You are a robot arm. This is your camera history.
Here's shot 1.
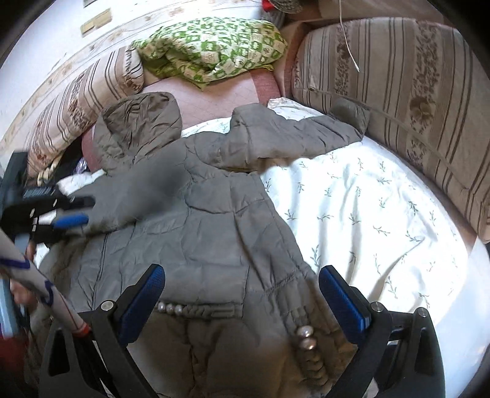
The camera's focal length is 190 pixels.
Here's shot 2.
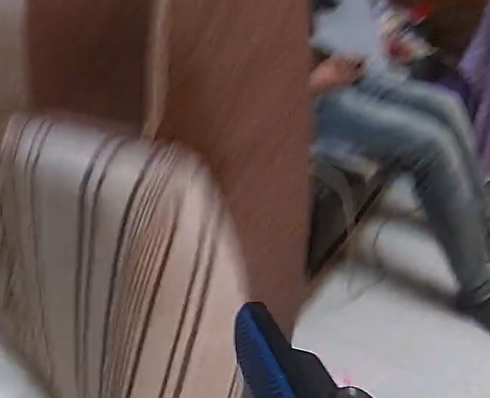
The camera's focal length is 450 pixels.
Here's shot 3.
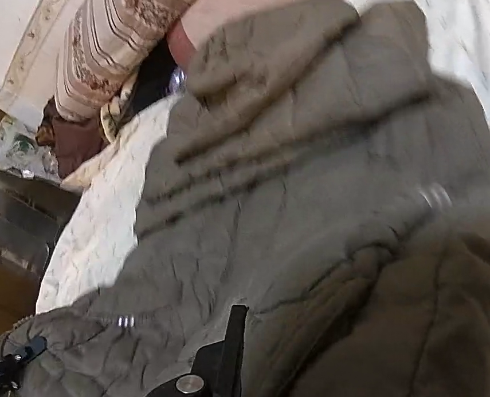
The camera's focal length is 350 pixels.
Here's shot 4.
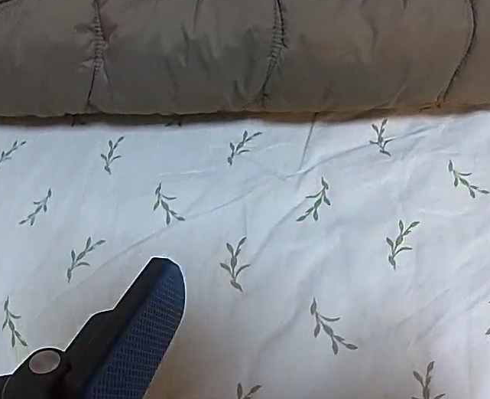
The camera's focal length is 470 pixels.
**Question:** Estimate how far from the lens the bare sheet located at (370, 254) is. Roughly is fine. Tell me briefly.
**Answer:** Looks like 8 inches.

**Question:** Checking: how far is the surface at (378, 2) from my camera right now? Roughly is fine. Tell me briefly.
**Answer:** 8 inches or so.

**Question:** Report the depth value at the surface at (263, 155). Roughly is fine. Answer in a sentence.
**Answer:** It's roughly 10 inches from the lens.

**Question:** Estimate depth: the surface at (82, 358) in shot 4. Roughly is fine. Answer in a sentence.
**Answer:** That's 3 inches.

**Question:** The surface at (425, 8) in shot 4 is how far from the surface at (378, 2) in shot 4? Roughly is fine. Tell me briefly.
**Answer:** Looks like 1 inch.

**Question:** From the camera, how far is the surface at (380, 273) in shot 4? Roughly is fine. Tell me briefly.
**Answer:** Roughly 8 inches from the viewpoint.

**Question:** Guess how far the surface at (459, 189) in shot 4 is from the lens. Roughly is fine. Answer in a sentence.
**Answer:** That's 9 inches.

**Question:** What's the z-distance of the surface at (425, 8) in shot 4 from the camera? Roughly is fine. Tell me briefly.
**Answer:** About 8 inches from the camera.

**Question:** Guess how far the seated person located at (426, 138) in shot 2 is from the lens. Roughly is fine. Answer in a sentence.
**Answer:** I'd say 37 inches.

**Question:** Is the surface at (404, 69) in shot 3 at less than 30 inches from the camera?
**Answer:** Yes.

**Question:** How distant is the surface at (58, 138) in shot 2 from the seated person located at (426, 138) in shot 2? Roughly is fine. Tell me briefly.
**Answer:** approx 33 inches

